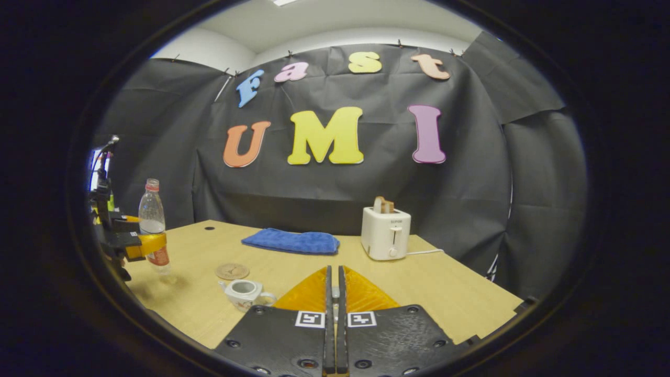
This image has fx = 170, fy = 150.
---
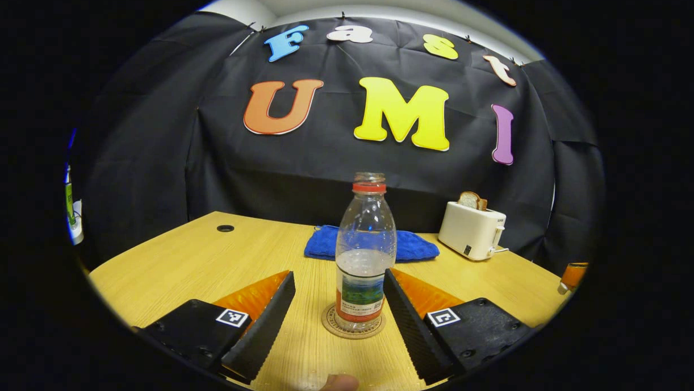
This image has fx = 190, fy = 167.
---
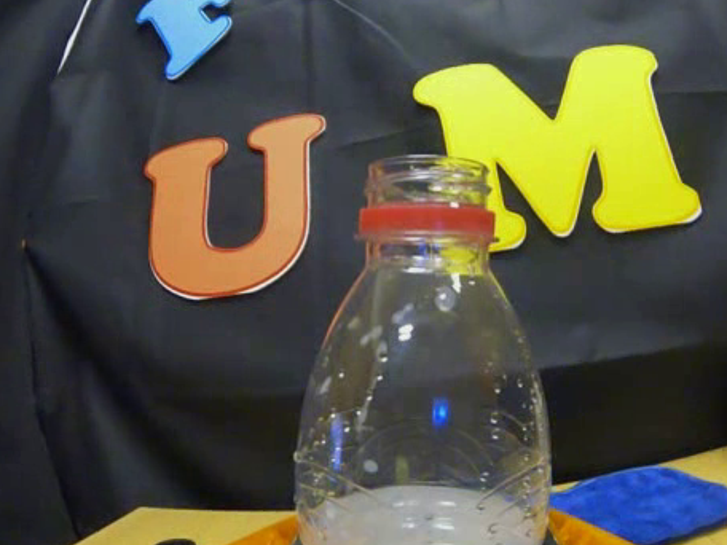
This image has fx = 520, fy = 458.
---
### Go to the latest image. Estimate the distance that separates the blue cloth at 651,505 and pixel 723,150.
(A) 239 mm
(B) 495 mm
B

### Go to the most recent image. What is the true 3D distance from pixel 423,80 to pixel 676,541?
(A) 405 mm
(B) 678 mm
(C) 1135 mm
B

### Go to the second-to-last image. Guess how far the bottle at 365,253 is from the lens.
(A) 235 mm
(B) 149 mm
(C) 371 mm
B

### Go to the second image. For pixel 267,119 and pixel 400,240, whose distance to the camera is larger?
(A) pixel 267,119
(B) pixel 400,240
A

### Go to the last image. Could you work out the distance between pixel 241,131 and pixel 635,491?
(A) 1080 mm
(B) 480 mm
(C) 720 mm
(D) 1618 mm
C

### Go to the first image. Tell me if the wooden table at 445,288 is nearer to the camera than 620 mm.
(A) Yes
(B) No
A

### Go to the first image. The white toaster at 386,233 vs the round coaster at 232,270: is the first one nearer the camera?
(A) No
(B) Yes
A

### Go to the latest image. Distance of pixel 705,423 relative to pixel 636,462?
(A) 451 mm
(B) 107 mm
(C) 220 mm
B

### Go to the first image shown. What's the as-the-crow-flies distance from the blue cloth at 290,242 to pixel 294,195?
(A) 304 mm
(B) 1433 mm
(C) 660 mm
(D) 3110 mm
A

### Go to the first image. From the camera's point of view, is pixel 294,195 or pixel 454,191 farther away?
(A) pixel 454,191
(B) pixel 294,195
B

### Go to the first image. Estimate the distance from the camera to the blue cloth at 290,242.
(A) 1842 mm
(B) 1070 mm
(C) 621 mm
C

